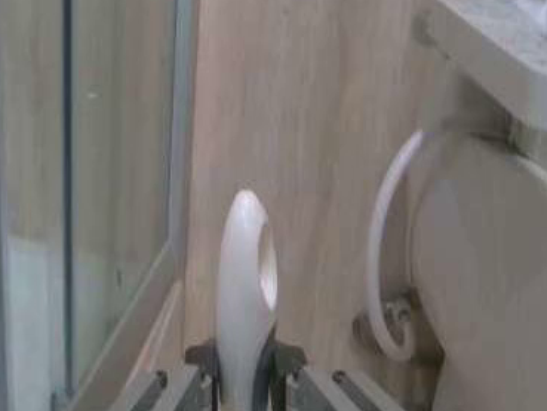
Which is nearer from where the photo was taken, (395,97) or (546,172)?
(546,172)

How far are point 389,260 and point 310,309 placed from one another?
5.49 inches

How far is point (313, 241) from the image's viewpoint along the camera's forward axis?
0.77 meters

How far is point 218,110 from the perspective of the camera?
2.452ft

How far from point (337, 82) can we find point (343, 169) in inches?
3.91

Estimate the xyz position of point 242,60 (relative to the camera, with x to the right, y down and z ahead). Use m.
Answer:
(-0.050, -0.165, 0.736)

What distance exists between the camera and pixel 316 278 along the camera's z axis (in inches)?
31.03

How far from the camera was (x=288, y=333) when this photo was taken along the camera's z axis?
0.80 meters

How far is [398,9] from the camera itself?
0.72 meters

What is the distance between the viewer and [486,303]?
513 millimetres

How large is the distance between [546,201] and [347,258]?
379 mm

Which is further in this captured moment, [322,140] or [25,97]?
[322,140]

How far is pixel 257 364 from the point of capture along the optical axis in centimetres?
18.6

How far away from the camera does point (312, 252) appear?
2.548 ft

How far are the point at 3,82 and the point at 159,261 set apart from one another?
42.7 cm

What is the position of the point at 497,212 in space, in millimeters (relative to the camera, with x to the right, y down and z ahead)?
(216, 6, 493)

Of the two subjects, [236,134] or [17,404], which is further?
[236,134]

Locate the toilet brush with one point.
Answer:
(246, 293)
